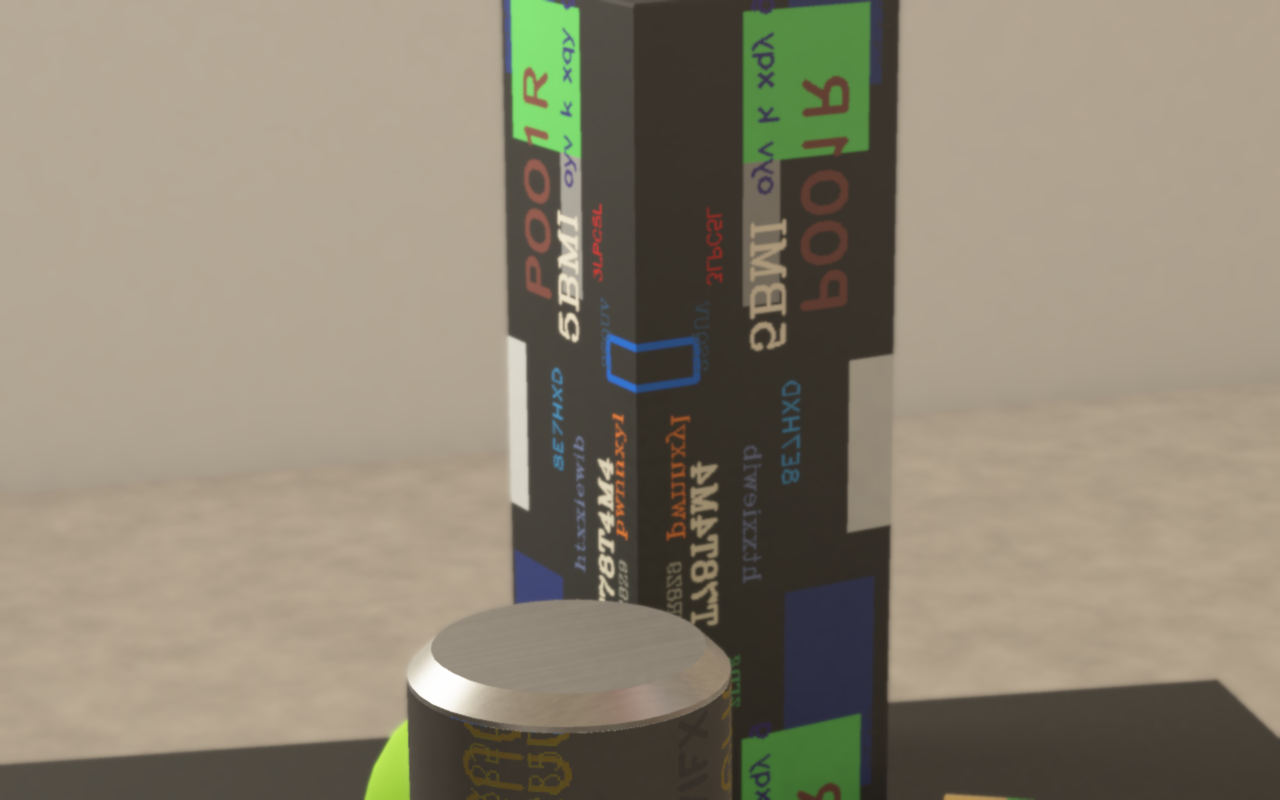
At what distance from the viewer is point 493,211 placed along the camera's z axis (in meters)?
3.425

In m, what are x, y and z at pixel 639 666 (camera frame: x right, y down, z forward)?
(0.000, 0.043, 0.454)

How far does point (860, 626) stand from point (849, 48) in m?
0.146

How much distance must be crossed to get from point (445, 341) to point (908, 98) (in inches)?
25.76

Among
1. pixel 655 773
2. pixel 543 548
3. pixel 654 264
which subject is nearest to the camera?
pixel 655 773

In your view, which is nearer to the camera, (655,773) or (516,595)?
(655,773)

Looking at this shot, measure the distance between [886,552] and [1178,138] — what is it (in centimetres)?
304.4

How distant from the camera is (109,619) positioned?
290.2 cm

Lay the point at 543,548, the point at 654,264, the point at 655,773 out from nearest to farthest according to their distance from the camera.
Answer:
the point at 655,773
the point at 654,264
the point at 543,548

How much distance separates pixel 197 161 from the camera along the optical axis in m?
3.306

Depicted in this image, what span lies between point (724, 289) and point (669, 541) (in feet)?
0.203

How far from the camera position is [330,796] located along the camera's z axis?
746mm

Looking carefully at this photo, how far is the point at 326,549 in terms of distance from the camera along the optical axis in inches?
122.94

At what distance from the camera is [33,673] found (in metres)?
2.751

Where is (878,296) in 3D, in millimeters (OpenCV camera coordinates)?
(58, -25, 694)

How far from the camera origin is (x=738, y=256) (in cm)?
67.1

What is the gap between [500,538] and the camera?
3.157m

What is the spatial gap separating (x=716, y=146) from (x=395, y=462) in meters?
2.813

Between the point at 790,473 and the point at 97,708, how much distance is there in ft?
6.752

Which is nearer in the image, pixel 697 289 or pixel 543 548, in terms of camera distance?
pixel 697 289

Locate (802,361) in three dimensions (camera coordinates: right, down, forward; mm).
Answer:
(39, -9, 687)

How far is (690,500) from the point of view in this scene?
68.0 centimetres

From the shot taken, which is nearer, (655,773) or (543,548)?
(655,773)
